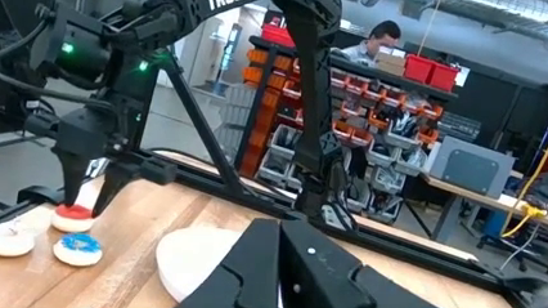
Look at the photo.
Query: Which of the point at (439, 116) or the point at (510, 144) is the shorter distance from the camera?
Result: point at (439, 116)
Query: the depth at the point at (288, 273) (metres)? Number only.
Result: 0.09
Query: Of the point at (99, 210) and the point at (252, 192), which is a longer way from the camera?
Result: point at (252, 192)
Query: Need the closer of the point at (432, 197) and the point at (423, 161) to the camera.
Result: point at (423, 161)
